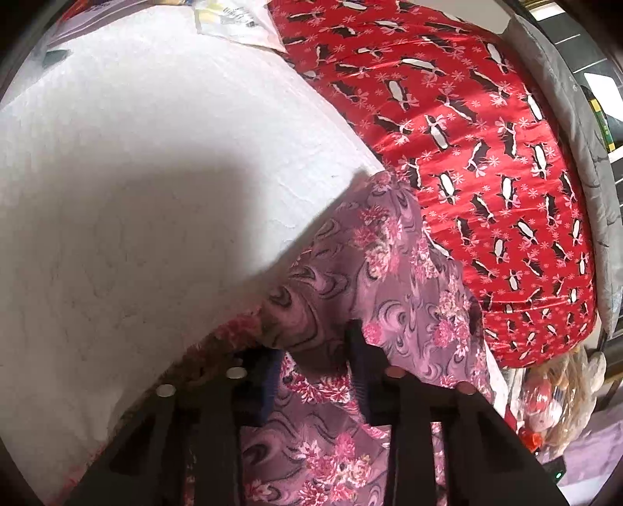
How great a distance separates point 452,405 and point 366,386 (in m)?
0.031

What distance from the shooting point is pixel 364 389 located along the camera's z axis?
7.2cm

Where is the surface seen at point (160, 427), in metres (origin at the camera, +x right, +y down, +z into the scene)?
(-0.043, 0.049, 0.045)

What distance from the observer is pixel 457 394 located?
6.1cm

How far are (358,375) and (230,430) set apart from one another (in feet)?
0.164

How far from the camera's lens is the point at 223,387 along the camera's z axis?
6.6cm

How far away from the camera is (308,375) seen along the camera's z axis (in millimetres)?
109

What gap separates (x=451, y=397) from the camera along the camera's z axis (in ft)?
0.200

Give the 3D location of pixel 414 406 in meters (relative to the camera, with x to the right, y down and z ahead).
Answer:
(0.031, 0.045, 0.057)

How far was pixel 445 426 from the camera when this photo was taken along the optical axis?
0.178 ft

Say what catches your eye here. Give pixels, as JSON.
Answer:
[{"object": "red penguin-print cover", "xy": [486, 155]}, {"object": "clear plastic bag", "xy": [552, 389]}, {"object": "grey quilt", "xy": [564, 116]}, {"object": "flat printed packet", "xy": [233, 19]}]

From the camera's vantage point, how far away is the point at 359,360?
0.282ft

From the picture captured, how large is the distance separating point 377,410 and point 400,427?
0.013 m

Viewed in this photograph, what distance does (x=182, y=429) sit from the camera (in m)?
0.050
